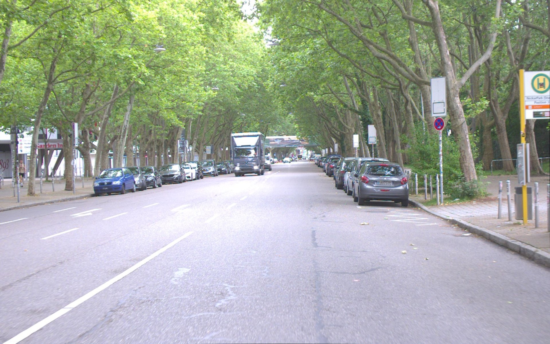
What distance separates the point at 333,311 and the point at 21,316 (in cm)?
319

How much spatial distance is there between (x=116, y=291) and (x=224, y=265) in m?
2.96

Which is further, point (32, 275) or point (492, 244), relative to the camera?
point (492, 244)

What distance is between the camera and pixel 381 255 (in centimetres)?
1599

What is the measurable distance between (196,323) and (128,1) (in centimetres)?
3258

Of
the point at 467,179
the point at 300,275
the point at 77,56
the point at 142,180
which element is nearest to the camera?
the point at 300,275

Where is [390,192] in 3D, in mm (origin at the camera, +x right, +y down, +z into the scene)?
(3863, 780, 32448)

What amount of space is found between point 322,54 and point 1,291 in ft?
139

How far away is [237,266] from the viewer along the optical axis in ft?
47.1

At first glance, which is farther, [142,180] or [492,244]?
[142,180]

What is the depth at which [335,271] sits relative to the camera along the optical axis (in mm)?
13629

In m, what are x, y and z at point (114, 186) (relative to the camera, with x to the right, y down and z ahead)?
(-8.31, 0.95, 51.43)

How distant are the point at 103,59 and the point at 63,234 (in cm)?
2602

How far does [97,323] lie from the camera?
9461 mm

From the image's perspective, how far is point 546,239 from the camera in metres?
17.4

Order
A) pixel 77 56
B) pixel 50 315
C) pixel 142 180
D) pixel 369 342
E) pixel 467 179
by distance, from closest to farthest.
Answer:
1. pixel 369 342
2. pixel 50 315
3. pixel 467 179
4. pixel 77 56
5. pixel 142 180

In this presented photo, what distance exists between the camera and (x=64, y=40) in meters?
53.5

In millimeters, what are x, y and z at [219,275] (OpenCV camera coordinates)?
(-719, 1422, 13119)

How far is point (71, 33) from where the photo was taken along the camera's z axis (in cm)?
4399

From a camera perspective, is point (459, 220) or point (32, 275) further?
point (459, 220)

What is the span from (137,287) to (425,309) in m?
3.74

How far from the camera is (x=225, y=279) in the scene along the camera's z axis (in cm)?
1279

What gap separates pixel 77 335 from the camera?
28.8 ft
